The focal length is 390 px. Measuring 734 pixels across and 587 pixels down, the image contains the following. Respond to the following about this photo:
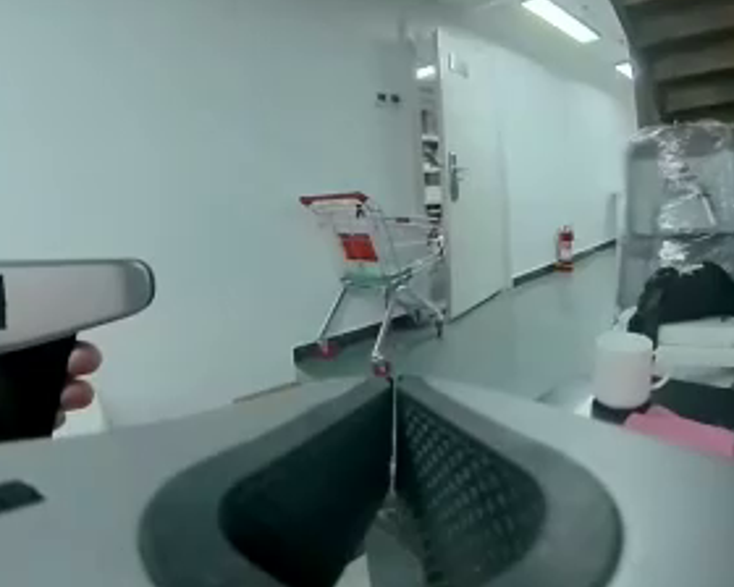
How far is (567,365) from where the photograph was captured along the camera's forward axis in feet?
6.205

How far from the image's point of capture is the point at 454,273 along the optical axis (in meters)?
2.610

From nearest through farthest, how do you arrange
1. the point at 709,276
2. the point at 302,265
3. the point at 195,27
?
the point at 709,276
the point at 195,27
the point at 302,265

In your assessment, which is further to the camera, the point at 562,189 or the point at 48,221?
the point at 562,189

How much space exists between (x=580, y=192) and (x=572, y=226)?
1.452ft

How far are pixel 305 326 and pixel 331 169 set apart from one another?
0.874 meters

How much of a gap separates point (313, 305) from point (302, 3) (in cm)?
169.4

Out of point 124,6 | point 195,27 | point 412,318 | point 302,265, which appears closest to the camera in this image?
point 124,6

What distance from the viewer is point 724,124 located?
3.410 ft

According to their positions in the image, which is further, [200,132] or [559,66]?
[559,66]

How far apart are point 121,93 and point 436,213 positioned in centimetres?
197.6

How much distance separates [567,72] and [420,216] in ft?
9.375

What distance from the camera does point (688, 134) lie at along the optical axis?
1.109m

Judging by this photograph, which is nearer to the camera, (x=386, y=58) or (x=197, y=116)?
(x=197, y=116)

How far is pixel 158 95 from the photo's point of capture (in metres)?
1.522

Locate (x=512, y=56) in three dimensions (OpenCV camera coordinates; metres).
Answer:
(1.312, -2.081, 2.946)

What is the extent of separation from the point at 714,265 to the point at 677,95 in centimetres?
151.2

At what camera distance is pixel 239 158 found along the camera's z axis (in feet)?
5.936

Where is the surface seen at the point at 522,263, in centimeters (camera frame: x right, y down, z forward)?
(137.7, -22.8, 336.2)

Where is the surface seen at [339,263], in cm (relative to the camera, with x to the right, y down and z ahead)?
(-15.6, -16.6, 224.1)

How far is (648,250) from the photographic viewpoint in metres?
1.314

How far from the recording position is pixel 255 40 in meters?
1.708

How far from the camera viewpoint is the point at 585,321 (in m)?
2.410
